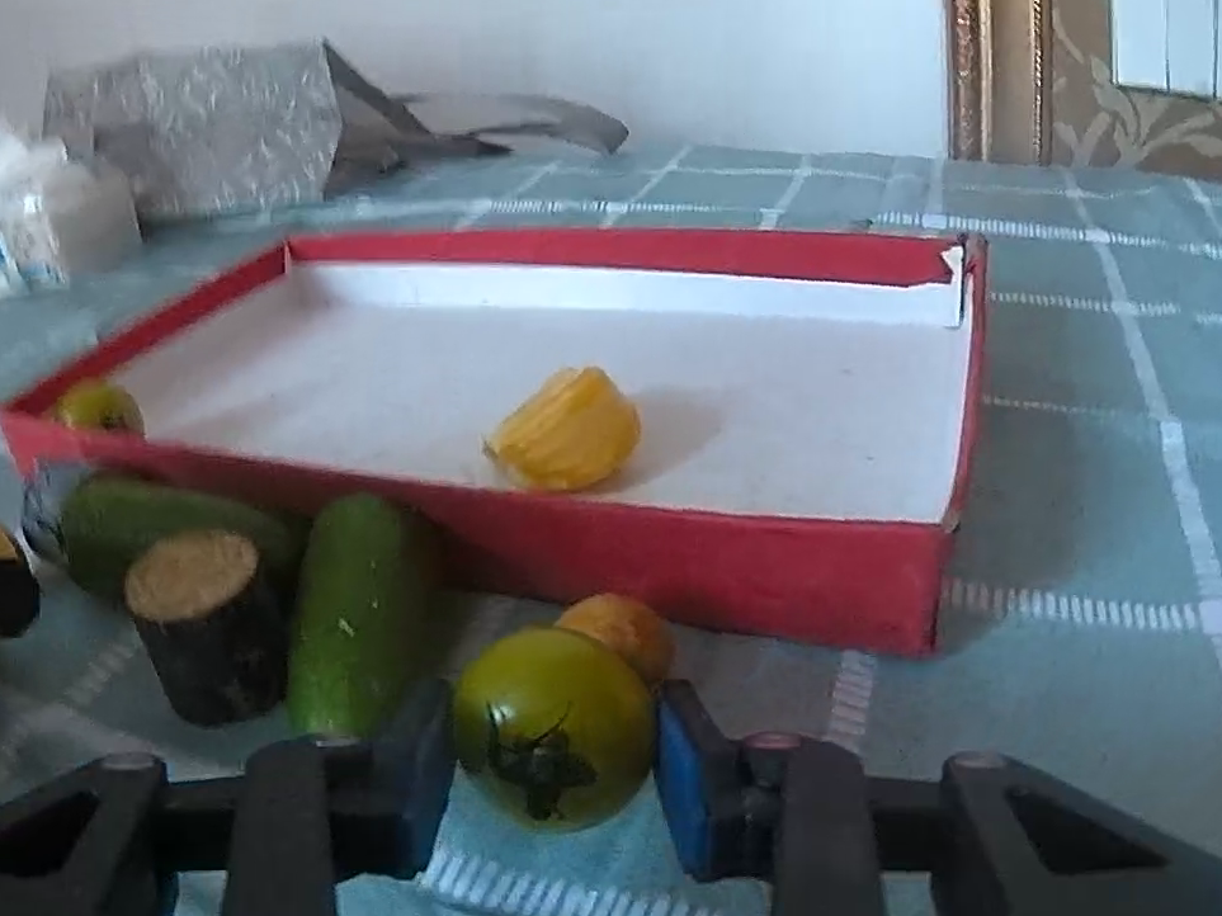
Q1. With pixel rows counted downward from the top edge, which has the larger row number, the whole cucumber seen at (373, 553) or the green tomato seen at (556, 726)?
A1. The green tomato.

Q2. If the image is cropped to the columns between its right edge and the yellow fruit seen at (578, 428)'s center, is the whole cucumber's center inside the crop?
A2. No.

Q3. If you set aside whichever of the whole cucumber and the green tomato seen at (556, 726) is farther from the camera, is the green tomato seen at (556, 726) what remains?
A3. Yes.

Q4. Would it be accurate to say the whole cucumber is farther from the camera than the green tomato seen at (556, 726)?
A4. Yes.

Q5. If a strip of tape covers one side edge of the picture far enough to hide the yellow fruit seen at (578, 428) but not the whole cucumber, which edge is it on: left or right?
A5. Right.

